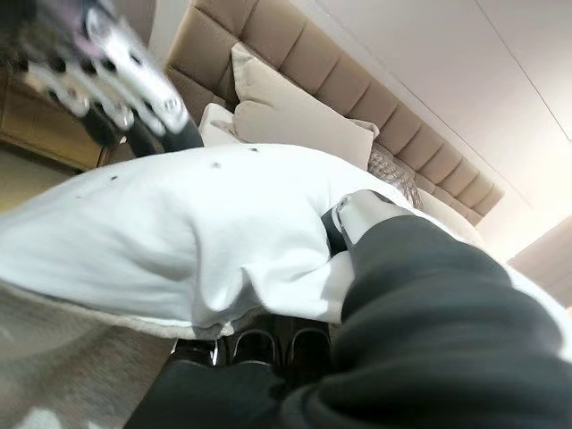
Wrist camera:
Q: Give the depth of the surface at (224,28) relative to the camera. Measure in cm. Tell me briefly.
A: From where the picture was taken, the surface at (224,28) is about 93.5 centimetres away.
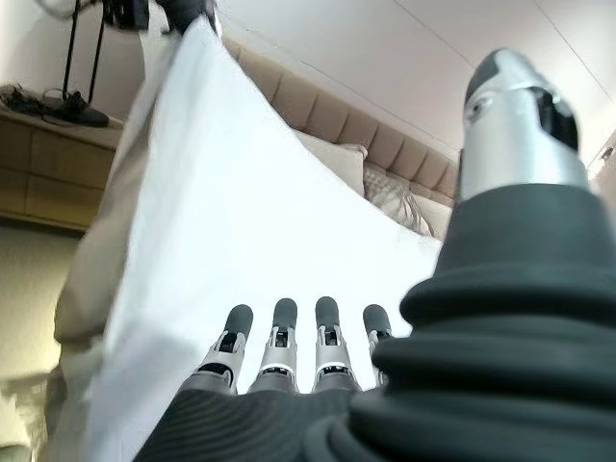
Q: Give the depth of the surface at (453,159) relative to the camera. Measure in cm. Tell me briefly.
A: From where the picture was taken, the surface at (453,159) is about 185.2 centimetres away.
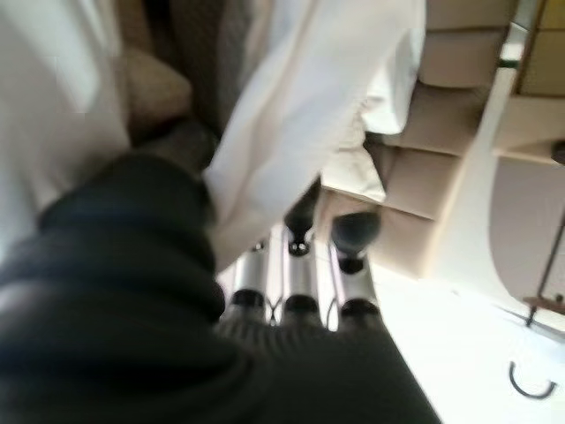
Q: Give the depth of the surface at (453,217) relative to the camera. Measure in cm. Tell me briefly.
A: From where the picture was taken, the surface at (453,217) is about 81.4 centimetres away.
